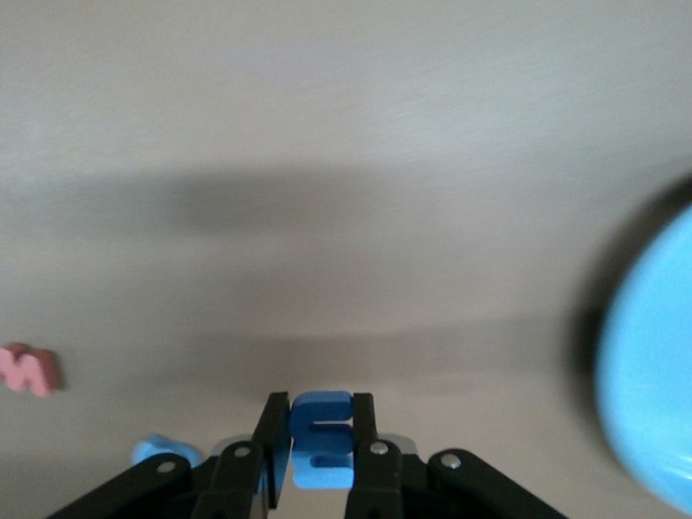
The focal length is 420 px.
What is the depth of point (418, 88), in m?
0.19
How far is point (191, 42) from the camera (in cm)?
19.0
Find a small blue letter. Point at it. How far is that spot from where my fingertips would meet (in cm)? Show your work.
Where the fingertips would meet: at (320, 413), depth: about 16.4 cm
Small blue letter: at (322, 431), depth: about 14.8 cm
Ahead = object depth - fingertip depth = 14.8 - 16.4 = -1.6 cm
Right of the fingertips: about 0.2 cm
Down from the fingertips: about 0.1 cm
Straight-line distance = sqrt(ahead^2 + right^2 + down^2) = sqrt((-1.6)^2 + 0.2^2 + 0.1^2) = 1.6 cm
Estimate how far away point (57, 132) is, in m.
0.20
